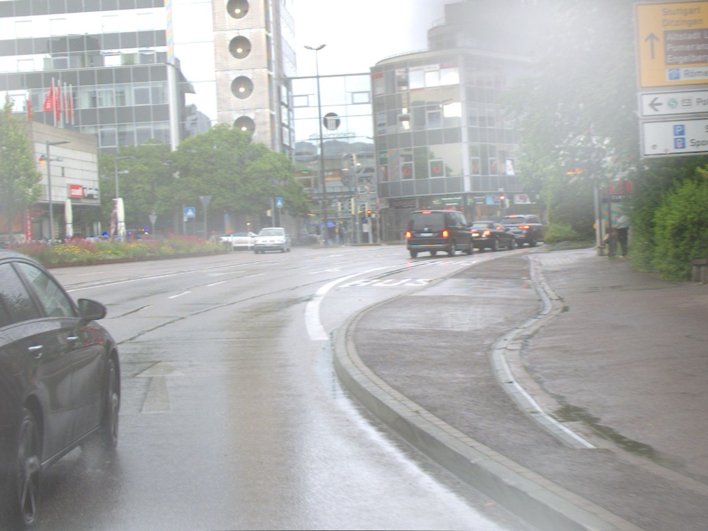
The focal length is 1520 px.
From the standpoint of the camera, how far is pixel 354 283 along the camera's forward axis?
3670cm

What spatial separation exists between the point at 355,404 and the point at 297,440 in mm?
1998

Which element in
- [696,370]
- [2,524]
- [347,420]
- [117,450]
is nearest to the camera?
[2,524]

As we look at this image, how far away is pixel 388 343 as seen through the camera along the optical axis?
1700 cm

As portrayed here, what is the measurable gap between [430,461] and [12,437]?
11.6 feet

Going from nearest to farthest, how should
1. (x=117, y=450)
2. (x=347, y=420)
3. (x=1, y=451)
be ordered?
(x=1, y=451) → (x=117, y=450) → (x=347, y=420)

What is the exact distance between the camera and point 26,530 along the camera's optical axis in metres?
6.60

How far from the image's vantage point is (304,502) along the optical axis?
8.43 metres

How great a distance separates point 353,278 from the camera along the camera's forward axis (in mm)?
39490

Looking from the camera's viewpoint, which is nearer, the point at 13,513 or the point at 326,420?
the point at 13,513

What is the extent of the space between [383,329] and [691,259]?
1394 centimetres

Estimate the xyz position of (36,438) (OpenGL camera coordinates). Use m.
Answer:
(-1.37, -0.74, -6.51)

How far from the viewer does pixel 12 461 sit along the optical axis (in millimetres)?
6491

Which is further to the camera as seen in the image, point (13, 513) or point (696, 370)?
point (696, 370)

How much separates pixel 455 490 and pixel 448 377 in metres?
5.13

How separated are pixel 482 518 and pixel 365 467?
1.61 metres

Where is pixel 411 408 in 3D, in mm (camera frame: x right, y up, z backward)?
(418, -1036, -11072)

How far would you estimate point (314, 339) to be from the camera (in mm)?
19958

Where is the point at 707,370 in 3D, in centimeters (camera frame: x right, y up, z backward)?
(307, -91, -1322)

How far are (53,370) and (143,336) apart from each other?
48.2 feet

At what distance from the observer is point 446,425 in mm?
10358

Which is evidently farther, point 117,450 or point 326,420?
point 326,420

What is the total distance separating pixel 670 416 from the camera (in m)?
10.6
